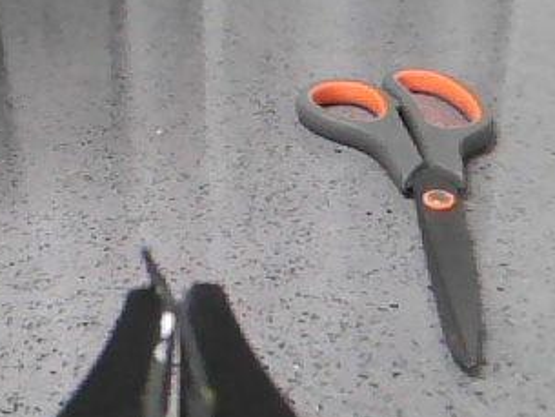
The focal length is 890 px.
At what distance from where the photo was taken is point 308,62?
1.492 feet

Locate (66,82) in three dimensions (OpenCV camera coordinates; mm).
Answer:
(-103, -61, 426)

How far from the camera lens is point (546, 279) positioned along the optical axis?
0.963 ft

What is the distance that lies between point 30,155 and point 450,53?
22.7 centimetres

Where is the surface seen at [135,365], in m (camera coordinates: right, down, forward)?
(-0.014, 0.016, 0.092)

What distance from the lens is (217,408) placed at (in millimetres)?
85

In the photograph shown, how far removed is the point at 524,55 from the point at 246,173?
191 millimetres

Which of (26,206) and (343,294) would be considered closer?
(343,294)

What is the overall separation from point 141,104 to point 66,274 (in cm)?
13.6

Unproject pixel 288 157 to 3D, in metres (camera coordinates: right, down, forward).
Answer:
(0.004, -0.021, 0.362)

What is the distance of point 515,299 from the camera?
285 mm

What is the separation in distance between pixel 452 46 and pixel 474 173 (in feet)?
0.467

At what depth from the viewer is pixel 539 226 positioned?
12.61 inches

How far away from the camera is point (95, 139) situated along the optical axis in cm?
37.3

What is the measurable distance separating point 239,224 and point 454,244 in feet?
0.238

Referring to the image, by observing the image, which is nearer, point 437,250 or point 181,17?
point 437,250

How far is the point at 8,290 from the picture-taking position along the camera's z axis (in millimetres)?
280

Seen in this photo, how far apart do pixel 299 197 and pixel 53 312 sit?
106mm

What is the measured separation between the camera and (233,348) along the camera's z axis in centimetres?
9.7

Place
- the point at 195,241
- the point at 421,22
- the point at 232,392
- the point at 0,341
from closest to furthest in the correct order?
the point at 232,392 → the point at 0,341 → the point at 195,241 → the point at 421,22

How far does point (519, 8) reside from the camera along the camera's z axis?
1.748 feet

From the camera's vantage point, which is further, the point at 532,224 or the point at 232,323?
the point at 532,224

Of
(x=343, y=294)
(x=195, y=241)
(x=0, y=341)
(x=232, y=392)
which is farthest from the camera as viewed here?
(x=195, y=241)
